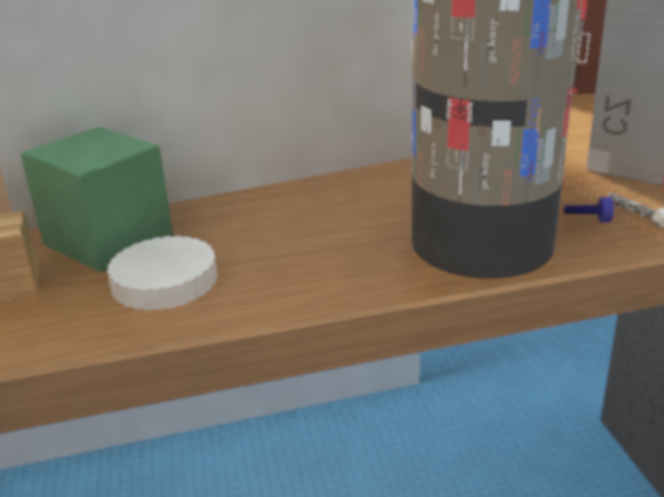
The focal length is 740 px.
is the block at (97, 195) more distant from the lens than the spot at pixel (446, 414)
Answer: No
In the actual world, the spot at pixel (245, 234) is how far from the spot at pixel (446, 414) in centimeters?
Answer: 103.8 centimetres
Camera distance of the bolt at (643, 210) in centimeters?
Answer: 39.8 centimetres
how far away is the spot at pixel (398, 438) from the camera in this shot
Give it in centimeters.
Answer: 131.6 centimetres
I'm wondering how far the bolt at (643, 210) is from the block at (97, 195). Give it in centimeters.
Answer: 28.7 centimetres
Please report the distance between the lens and the spot at pixel (572, 209). Give it in centimeters.
Answer: 39.8 centimetres
Please estimate how far the spot at pixel (398, 438) lies from the spot at pixel (21, 12). Give it in centimeters.
Answer: 108.2 centimetres
Depth of the spot at pixel (245, 234) from the viewer in centimeters?
Answer: 40.6 centimetres
